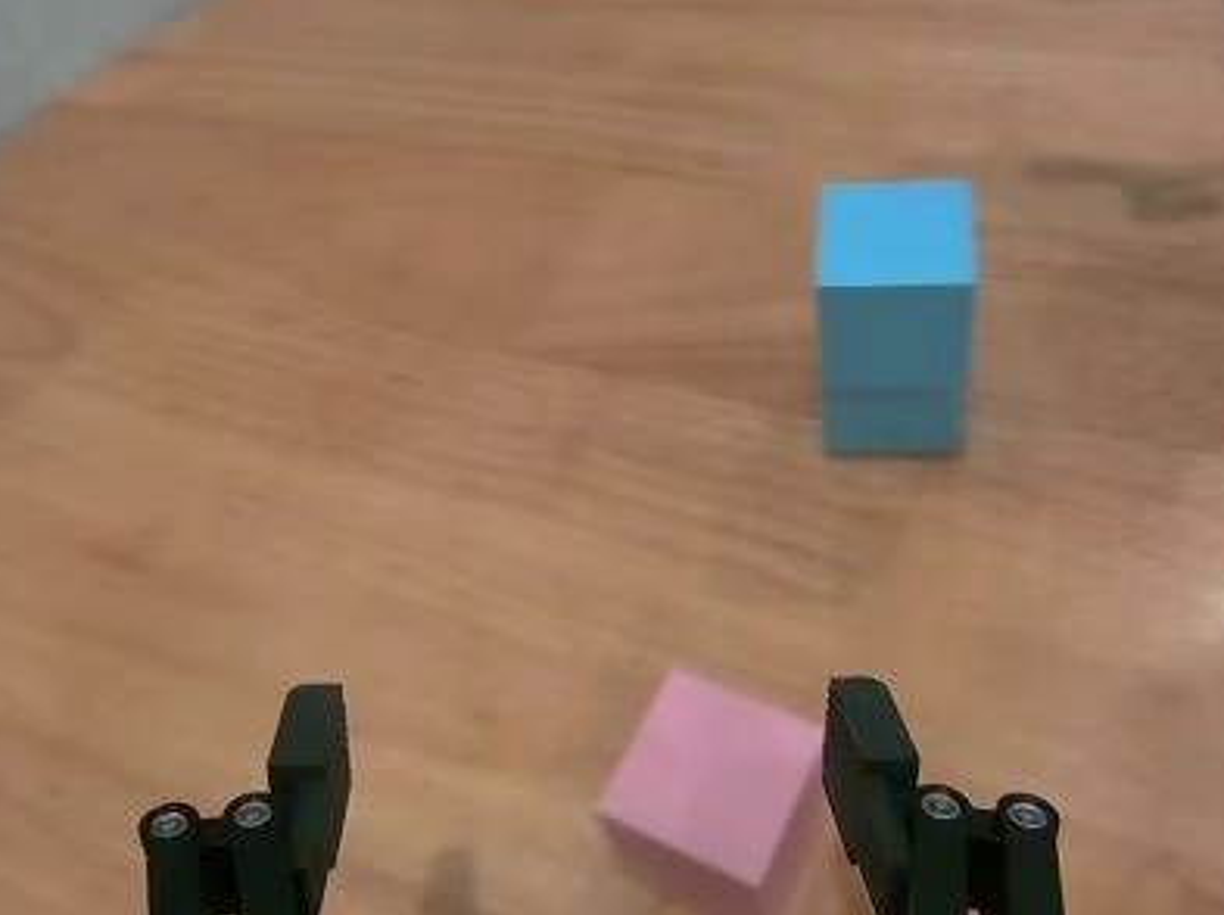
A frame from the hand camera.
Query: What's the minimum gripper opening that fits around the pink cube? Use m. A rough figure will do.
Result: 0.03
